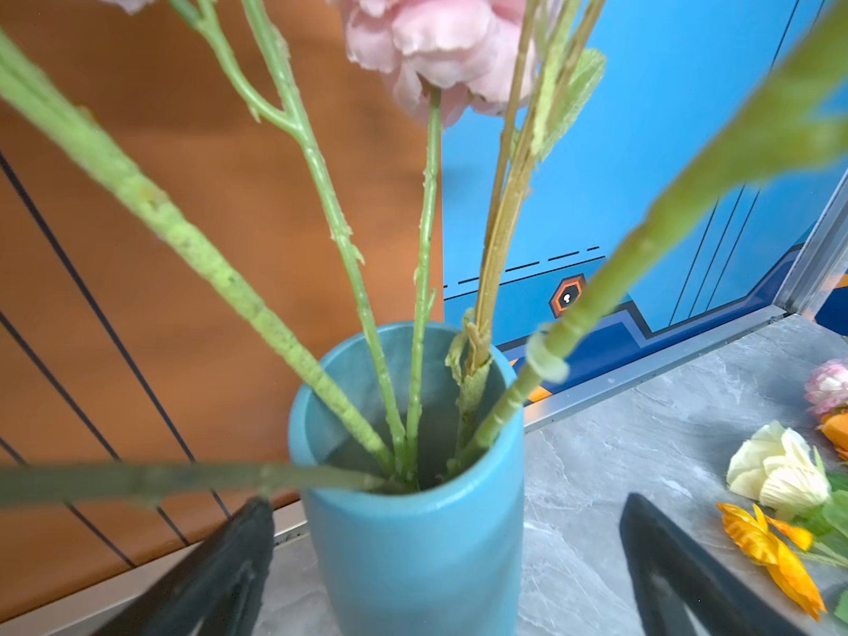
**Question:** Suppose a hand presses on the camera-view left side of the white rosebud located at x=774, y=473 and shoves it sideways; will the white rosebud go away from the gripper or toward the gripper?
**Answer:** away from the gripper

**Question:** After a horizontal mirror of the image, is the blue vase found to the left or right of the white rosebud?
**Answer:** right

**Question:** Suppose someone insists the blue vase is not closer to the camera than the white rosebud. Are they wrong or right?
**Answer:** wrong

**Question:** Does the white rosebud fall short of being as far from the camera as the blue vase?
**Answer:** no

